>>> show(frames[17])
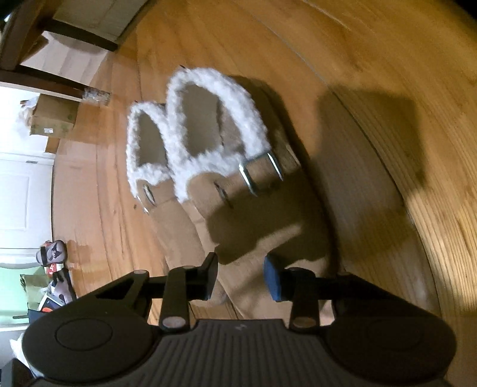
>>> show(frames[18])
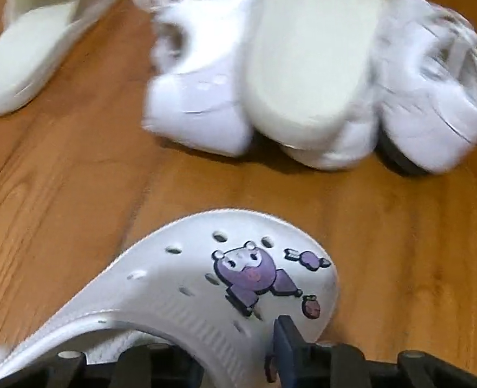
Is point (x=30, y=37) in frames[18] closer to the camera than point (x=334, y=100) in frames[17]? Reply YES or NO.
NO.
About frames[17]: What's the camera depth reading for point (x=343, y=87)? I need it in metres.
Approximately 0.146 m.
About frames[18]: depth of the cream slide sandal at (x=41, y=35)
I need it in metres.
Approximately 0.372 m.
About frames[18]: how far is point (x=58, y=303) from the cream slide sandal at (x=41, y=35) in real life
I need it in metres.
Approximately 0.285 m.
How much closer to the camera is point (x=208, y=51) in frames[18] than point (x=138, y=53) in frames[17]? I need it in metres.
0.161 m.
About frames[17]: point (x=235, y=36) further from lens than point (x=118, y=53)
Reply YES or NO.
NO.
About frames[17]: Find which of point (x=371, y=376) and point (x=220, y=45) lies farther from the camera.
Point (x=220, y=45).
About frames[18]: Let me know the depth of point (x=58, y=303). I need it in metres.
Approximately 0.253 m.
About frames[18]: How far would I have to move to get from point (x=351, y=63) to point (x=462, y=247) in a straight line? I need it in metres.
Approximately 0.169 m.
